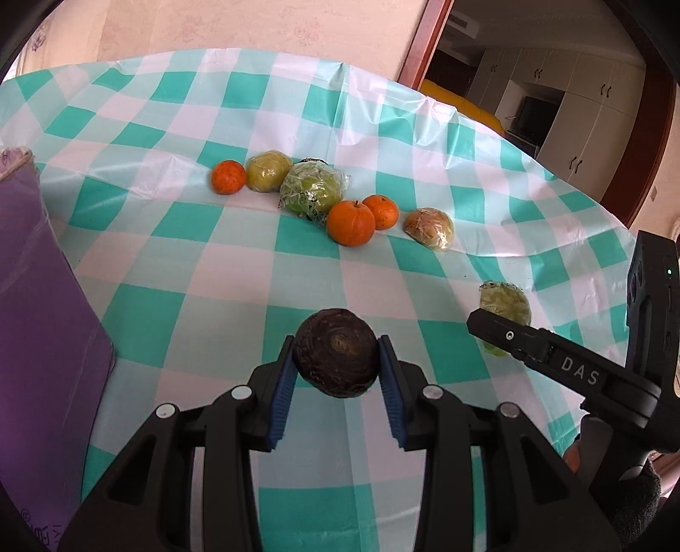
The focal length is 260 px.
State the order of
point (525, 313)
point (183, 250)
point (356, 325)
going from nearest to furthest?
point (356, 325)
point (525, 313)
point (183, 250)

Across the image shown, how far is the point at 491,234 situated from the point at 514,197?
0.099 m

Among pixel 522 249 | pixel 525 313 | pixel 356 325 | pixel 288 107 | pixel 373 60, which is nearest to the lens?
pixel 356 325

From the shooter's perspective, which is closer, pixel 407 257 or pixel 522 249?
pixel 407 257

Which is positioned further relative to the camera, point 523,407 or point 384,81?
point 384,81

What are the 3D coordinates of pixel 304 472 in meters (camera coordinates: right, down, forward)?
(-0.017, 0.095, 0.102)

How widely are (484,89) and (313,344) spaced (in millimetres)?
3977

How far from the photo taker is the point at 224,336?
0.144 m

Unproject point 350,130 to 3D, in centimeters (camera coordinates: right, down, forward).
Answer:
(1.5, -20.6, 31.9)

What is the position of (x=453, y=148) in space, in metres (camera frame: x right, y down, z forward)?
(0.179, -0.205, 0.346)

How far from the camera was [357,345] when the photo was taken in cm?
10.6

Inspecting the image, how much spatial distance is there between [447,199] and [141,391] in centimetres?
39.0

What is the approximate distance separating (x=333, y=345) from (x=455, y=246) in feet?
0.871

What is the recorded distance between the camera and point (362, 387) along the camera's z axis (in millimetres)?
101

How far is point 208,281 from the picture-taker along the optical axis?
0.170m

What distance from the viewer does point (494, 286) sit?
0.168 metres

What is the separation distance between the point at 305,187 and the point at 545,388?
301mm

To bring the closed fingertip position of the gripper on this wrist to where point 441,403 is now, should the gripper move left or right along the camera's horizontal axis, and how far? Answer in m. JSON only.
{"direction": "right", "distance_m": 0.031}

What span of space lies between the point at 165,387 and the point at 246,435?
83mm

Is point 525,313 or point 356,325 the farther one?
point 525,313

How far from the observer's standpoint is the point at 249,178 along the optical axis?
0.871ft

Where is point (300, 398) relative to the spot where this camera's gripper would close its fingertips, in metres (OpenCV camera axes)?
(-0.021, 0.030, 0.001)

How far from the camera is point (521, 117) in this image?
2.043 metres

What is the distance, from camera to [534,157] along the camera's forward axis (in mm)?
1746

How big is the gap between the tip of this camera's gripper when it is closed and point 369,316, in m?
0.063

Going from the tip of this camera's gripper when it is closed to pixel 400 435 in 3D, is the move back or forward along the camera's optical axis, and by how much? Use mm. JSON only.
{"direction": "back", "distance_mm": 64}

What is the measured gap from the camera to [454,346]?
0.621 feet
